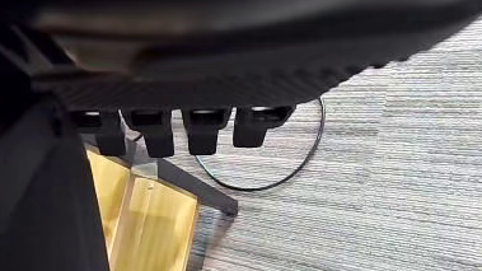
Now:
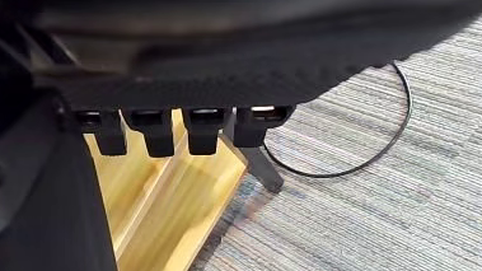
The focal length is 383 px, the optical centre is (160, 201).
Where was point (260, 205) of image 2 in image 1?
[224, 230]
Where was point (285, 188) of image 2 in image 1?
[241, 208]
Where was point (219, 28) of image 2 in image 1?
on the gripper
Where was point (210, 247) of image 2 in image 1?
out of view
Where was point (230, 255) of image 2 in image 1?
out of view
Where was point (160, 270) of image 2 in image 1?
out of view
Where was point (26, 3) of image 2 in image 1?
on the gripper
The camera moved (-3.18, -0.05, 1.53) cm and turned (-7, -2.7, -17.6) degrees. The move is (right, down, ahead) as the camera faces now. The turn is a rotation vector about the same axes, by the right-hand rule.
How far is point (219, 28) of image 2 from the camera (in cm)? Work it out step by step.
In image 1: it moves with the camera, so can't triangulate
Estimated depth ≈ 4.9 cm
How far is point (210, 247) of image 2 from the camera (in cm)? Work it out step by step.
In image 1: out of view, so can't triangulate
Estimated depth ≈ 65.7 cm
